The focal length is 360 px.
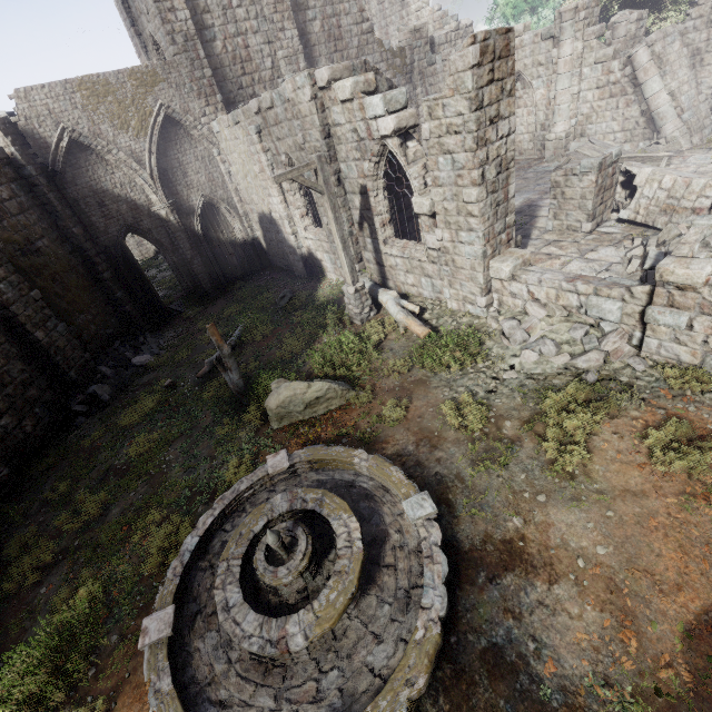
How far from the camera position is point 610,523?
15.3 ft

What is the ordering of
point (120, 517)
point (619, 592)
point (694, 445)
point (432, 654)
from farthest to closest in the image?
point (120, 517)
point (694, 445)
point (619, 592)
point (432, 654)

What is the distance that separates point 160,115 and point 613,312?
19.1 m

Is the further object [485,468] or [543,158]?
[543,158]

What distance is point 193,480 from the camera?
7.79 metres

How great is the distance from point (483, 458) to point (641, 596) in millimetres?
2421

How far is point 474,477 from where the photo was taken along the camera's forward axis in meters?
5.71

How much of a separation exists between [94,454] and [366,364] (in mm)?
8054

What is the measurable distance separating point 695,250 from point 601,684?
251 inches

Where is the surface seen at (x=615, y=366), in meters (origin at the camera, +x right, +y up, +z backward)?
(4.87, -0.20, -6.68)

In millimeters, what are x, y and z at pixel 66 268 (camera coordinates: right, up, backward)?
(-11537, 3477, -14172)

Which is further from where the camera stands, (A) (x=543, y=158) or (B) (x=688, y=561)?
(A) (x=543, y=158)

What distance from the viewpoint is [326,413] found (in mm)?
8148

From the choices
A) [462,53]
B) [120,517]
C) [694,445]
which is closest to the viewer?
[694,445]

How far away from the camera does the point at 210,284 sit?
19.4 m

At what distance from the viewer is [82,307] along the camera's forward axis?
570 inches

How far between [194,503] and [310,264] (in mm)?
12150

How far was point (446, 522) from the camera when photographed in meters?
5.27

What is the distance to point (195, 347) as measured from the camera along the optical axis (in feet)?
46.5

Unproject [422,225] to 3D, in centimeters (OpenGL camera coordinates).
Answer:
(182, 360, -981)

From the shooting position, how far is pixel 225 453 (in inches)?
322

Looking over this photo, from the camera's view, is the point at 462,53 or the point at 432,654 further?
the point at 462,53

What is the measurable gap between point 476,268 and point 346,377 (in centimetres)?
419
